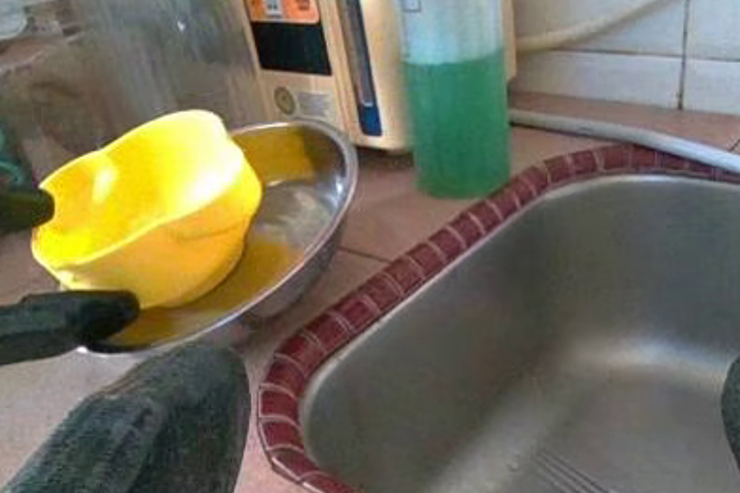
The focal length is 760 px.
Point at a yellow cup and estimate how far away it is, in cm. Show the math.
Location: (136, 237)
Edges: (51, 272), (249, 170)
Span in the image = √((249 - 51)² + (272 - 170)²) = 223 px
Actual span ≈ 10.0 cm
Distance = focal length · actual span / span in the image = 760 · 10.0 / 223 = 34.1 cm
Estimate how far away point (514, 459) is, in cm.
49.1
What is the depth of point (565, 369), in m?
0.534
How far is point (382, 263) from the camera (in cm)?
41.8
